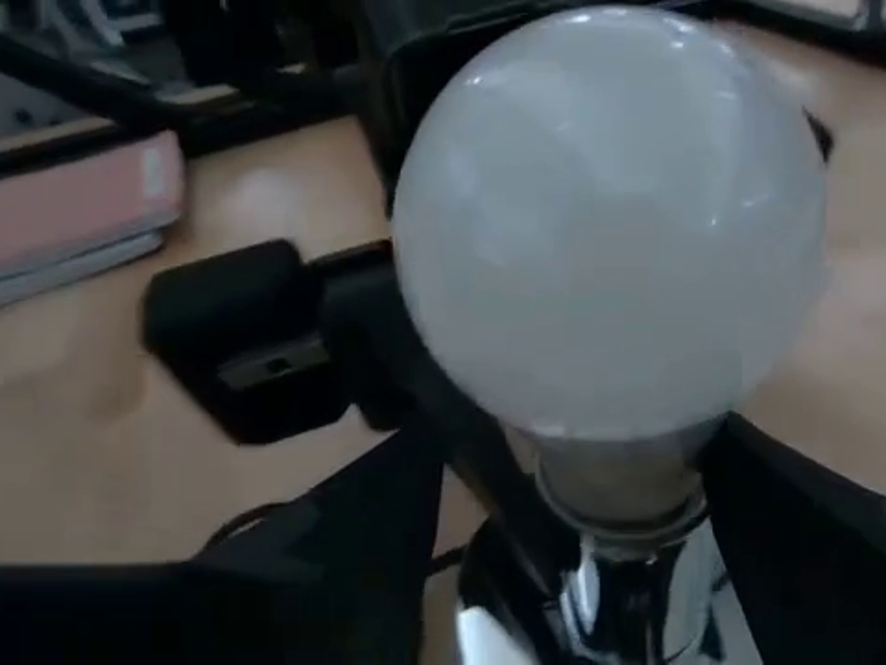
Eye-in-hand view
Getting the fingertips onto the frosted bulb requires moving 0cm right, 4cm up and 3cm back.
